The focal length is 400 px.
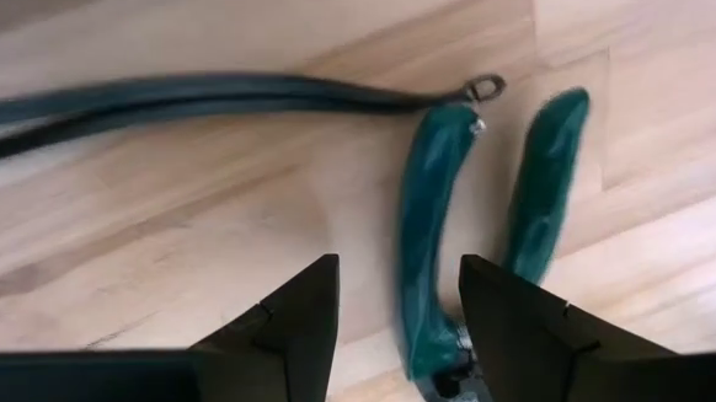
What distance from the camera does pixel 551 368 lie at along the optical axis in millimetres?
62

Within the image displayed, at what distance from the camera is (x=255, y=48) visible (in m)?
0.084

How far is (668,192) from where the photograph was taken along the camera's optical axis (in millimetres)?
130

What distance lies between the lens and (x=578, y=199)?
123mm

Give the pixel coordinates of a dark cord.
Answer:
(215, 98)

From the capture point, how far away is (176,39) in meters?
0.080

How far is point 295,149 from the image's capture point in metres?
0.096

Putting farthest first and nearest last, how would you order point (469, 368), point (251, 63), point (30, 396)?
point (469, 368) → point (251, 63) → point (30, 396)

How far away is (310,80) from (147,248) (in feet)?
0.196

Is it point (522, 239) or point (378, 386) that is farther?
point (378, 386)

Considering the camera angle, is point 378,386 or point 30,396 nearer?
point 30,396

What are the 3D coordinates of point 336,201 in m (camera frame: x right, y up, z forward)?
(-0.006, 0.000, 0.106)

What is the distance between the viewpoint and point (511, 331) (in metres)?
0.075

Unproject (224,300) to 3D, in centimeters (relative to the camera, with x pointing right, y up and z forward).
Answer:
(-3.8, -2.9, 11.5)

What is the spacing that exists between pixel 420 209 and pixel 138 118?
6.7 cm

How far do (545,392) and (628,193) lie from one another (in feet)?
0.300

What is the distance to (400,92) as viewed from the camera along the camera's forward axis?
0.094 meters
